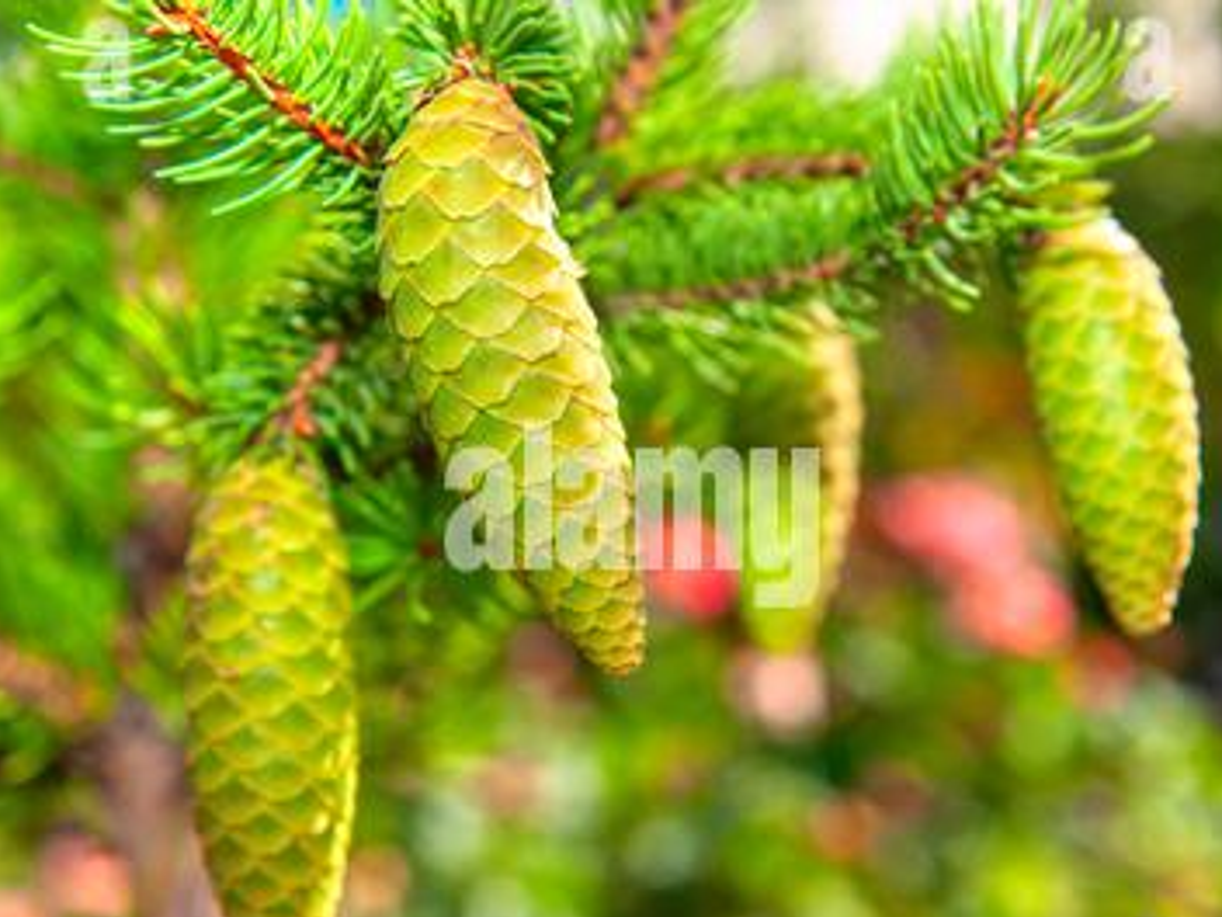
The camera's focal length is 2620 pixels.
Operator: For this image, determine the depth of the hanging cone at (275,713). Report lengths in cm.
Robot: The camera is 46.0 centimetres from the hanging cone at (275,713).
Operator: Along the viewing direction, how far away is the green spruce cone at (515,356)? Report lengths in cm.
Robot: Roughly 41.0 centimetres.
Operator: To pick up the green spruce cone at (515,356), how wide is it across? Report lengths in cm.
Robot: Approximately 2.9 centimetres.
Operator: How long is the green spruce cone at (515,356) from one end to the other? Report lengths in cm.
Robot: Approximately 9.5 centimetres.
